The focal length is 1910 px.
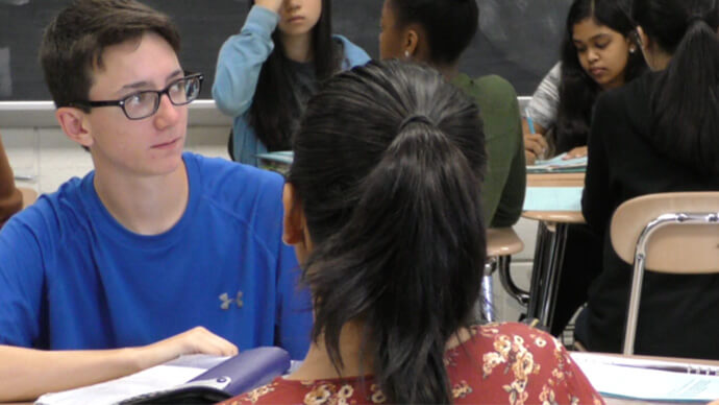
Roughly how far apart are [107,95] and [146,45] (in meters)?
0.10

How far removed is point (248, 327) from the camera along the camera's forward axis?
3.20 metres

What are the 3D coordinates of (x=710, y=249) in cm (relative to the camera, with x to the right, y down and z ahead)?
(80, 11, 434)

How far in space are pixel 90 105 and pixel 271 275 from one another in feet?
1.35

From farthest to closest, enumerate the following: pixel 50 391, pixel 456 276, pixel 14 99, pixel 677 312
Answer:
pixel 14 99 > pixel 677 312 > pixel 50 391 > pixel 456 276

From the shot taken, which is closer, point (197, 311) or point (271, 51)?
point (197, 311)

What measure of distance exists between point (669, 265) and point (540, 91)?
3.10 metres

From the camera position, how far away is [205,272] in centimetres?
317

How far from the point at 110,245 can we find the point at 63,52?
0.33m

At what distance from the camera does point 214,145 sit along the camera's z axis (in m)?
7.71

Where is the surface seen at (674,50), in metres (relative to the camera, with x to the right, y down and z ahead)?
(0.78, -0.38, 4.74)

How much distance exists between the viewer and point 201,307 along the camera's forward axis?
3.16 metres

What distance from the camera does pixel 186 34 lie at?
7.40 metres

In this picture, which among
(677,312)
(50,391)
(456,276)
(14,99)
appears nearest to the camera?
(456,276)

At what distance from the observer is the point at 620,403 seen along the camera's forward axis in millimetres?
2564

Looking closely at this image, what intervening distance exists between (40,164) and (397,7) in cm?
281

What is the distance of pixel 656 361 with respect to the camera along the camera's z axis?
9.43ft

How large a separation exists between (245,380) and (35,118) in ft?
17.1

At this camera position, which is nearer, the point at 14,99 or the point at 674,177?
the point at 674,177

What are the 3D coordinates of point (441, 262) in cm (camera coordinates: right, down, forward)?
(8, 6, 178)

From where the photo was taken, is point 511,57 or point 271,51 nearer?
point 271,51

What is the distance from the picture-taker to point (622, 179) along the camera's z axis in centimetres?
474

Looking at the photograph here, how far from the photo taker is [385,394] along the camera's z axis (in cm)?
178
